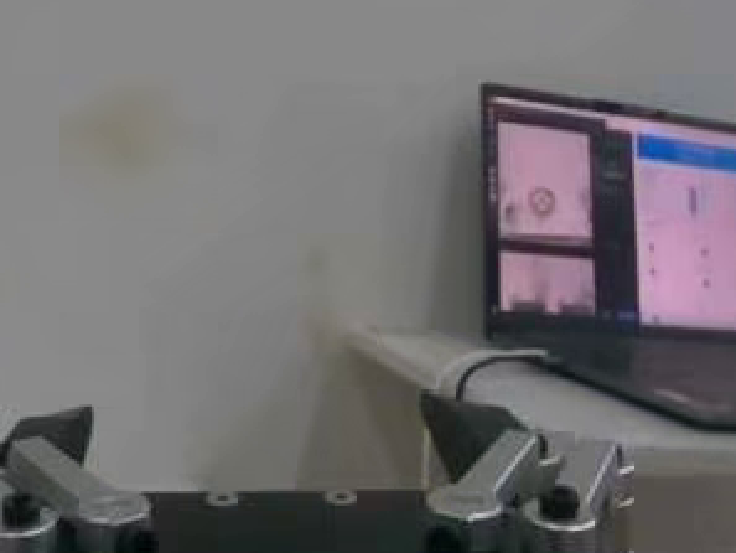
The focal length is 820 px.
(1) Point (268, 427) is how far from the camera?
Solution: Seen from the camera, point (268, 427) lies at a depth of 32.5 in.
(2) Kindly provide the distance between point (268, 427) and point (462, 115).
Solution: The estimated distance from point (462, 115) to point (268, 427) is 14.9 in.
(3) dist point (509, 395) to point (172, 484)?
Solution: Point (172, 484) lies at a distance from point (509, 395) of about 14.2 in.
(4) What's the z-distance of point (509, 395) from the camera?
Solution: In this image, the depth of point (509, 395) is roughly 24.0 in.
(5) Depth of point (172, 484) from the viewer?
Solution: The camera is separated from point (172, 484) by 31.1 in.
(6) What's the z-distance of point (697, 452) from the camera?
Solution: The camera sees point (697, 452) at a depth of 21.4 in.
